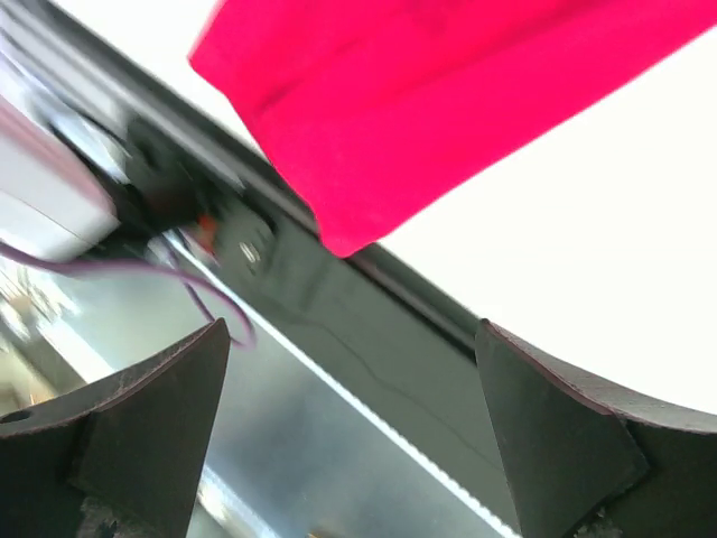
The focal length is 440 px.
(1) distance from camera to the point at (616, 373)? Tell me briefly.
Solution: The depth is 0.269 m.
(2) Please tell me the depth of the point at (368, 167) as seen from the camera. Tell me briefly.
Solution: Close to 0.290 m.
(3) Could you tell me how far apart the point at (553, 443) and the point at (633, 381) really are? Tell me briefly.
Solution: The distance is about 0.218 m.
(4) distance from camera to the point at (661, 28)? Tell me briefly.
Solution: Estimated at 0.190 m.
